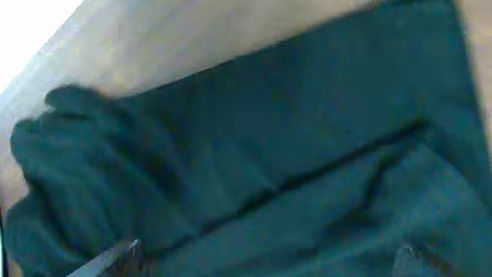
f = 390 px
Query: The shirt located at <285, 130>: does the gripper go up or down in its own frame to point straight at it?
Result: Down
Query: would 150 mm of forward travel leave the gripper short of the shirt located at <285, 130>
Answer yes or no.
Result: Yes
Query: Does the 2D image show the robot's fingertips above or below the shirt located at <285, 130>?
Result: Below
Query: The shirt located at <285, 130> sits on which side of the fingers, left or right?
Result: right
